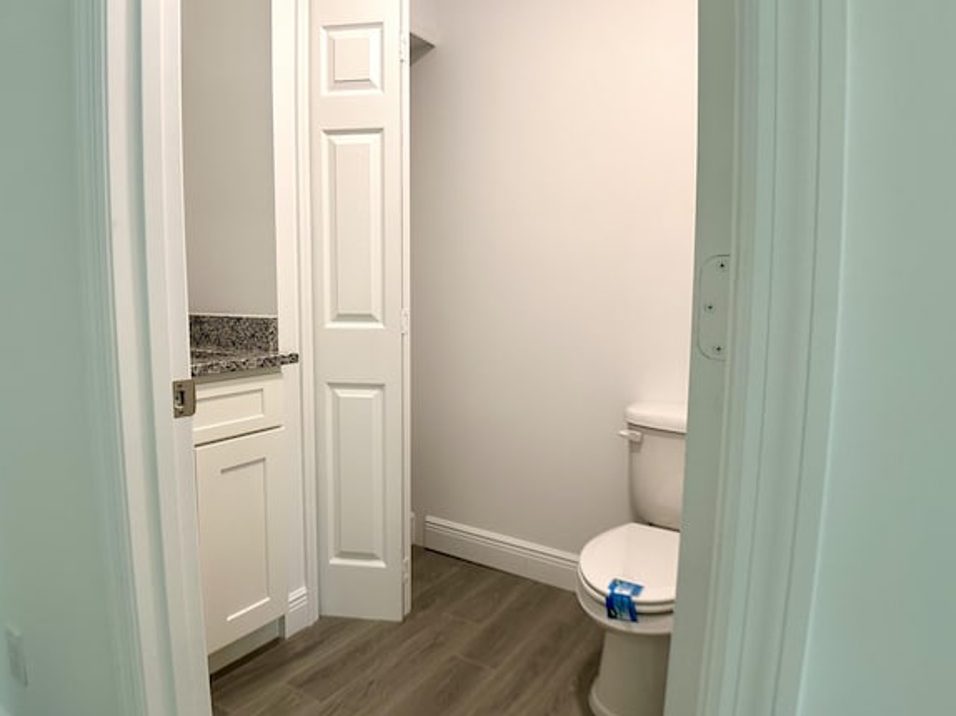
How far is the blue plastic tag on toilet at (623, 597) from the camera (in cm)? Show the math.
Endpoints: (625, 580), (618, 620)
True span: about 9.8 cm
Apparent span = sqrt((625 - 618)^2 + (620 - 580)^2) = 41 px
Focal length: about 560 px
Distance = focal length * true span / apparent span = 560 * 9.8 / 41 = 133.9 cm
